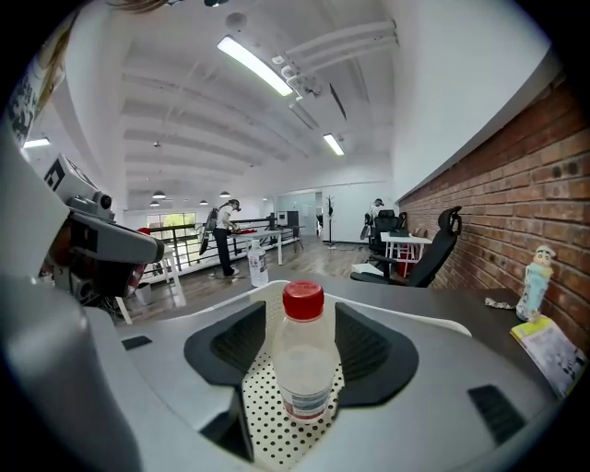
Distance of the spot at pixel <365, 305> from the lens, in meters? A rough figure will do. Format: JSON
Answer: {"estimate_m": 0.20}
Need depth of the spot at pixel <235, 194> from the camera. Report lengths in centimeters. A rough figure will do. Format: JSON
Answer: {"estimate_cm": 672}
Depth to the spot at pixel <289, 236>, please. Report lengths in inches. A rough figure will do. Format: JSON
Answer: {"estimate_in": 227}
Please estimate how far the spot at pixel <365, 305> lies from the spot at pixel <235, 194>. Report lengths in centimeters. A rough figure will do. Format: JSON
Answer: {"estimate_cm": 765}
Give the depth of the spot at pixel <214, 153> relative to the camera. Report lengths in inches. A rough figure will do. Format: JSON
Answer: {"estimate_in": 156}
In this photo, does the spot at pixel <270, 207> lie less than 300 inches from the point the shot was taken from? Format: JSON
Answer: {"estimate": true}
